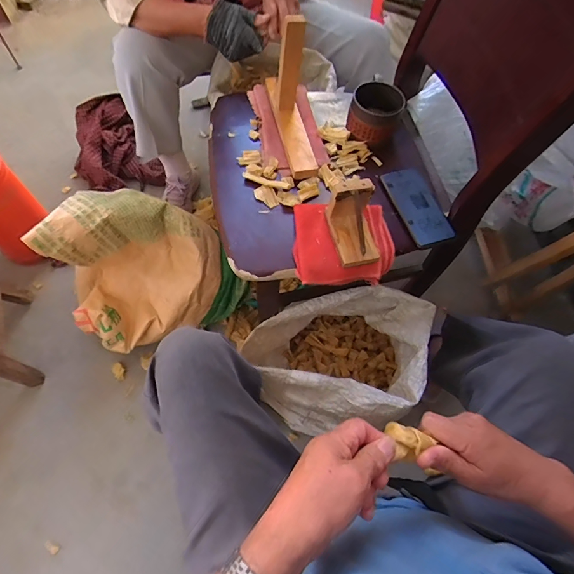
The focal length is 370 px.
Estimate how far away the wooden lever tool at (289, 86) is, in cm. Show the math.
Edge pixels: (285, 18), (299, 179)
Actual span parallel to the image plane ≈ 27.9 cm
Span in pixels = sqrt((299 - 285)^2 + (179 - 18)^2) = 162 px
Distance = focal length * actual span / span in pixels = 370 * 27.9 / 162 = 63.7 cm
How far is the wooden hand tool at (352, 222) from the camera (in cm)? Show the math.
Edge pixels: (347, 179), (353, 266)
Actual span parallel to the image plane ≈ 13.6 cm
Span in pixels = sqrt((353 - 347)^2 + (266 - 179)^2) = 87 px
Distance = focal length * actual span / span in pixels = 370 * 13.6 / 87 = 57.8 cm
